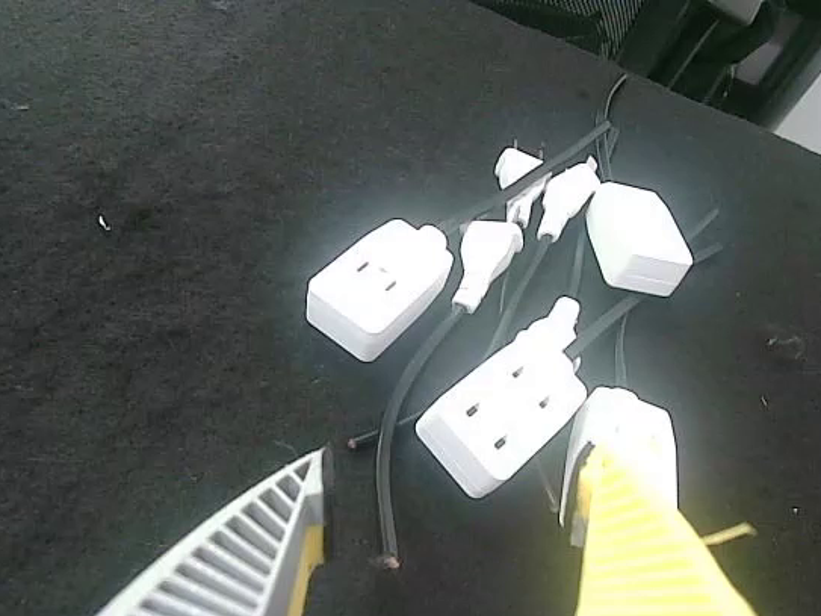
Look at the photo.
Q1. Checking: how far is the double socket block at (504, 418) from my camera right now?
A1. 19.6 centimetres.

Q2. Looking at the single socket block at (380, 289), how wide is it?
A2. 3.3 centimetres.

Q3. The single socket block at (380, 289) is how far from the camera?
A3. 22.4 centimetres.

